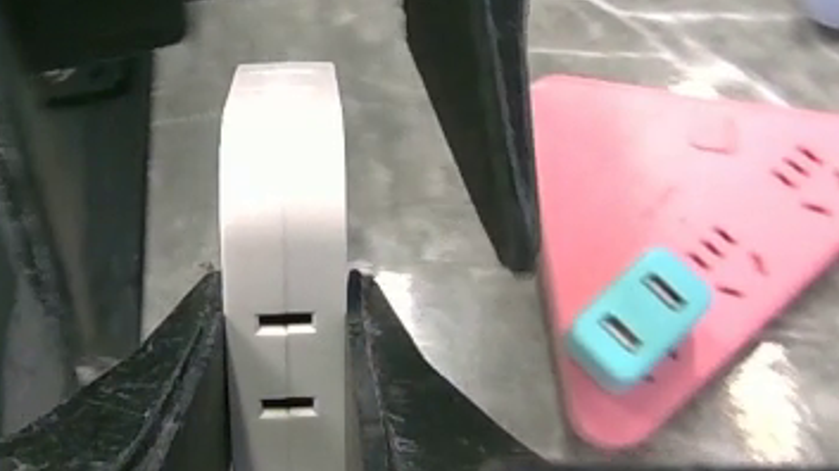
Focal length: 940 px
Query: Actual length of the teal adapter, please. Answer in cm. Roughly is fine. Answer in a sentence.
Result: The span of the teal adapter along its longest direction is 4 cm.
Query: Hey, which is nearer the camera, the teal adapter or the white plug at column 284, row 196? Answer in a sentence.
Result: Between the teal adapter and the white plug at column 284, row 196, the one that comes first in depth is the white plug.
